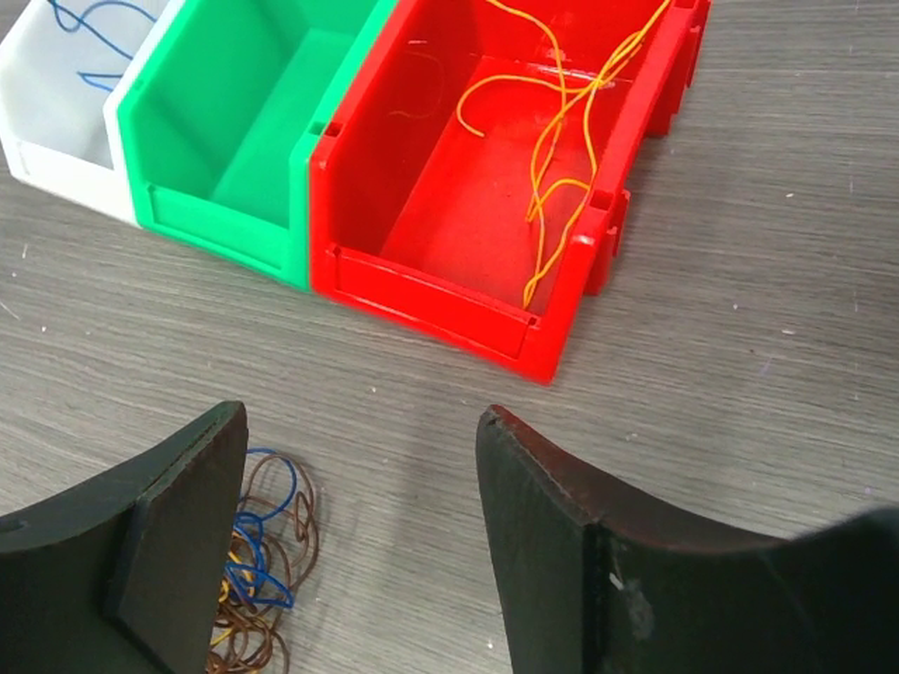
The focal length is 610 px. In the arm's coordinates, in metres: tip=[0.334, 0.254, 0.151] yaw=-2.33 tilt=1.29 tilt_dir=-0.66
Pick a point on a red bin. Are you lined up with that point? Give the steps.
Red bin: pixel (423, 238)
Spot straight below the gripper: (459, 500)
Error right in the picture: about -0.009 m
Error up in the picture: about 0.132 m
Picture right, in the arm's axes = (cos(yaw), sin(yaw)) = (cos(-2.33), sin(-2.33)) = (-0.688, -0.725)
Picture up, in the arm's axes = (-sin(yaw), cos(yaw)) = (0.725, -0.688)
Move = error right * picture right + error up * picture up = -0.009 * (-0.688, -0.725) + 0.132 * (0.725, -0.688) = (0.102, -0.084) m
Goal = tip + move = (0.334, 0.254) + (0.102, -0.084) = (0.436, 0.170) m
Distance to move = sqrt(0.102^2 + (-0.084)^2) = 0.132 m
Lined up (within 0.02 m)? 0.132 >= 0.02, so no
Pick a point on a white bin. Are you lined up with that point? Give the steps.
White bin: pixel (51, 106)
Spot straight below the gripper: (459, 500)
Error right in the picture: about -0.239 m
Error up in the picture: about 0.253 m
Picture right, in the arm's axes = (cos(yaw), sin(yaw)) = (cos(-2.33), sin(-2.33)) = (-0.688, -0.725)
Picture up, in the arm's axes = (-sin(yaw), cos(yaw)) = (0.725, -0.688)
Move = error right * picture right + error up * picture up = -0.239 * (-0.688, -0.725) + 0.253 * (0.725, -0.688) = (0.348, -0.001) m
Goal = tip + move = (0.334, 0.254) + (0.348, -0.001) = (0.682, 0.253) m
Distance to move = sqrt(0.348^2 + (-0.001)^2) = 0.348 m
Lined up (within 0.02 m)? 0.348 >= 0.02, so no
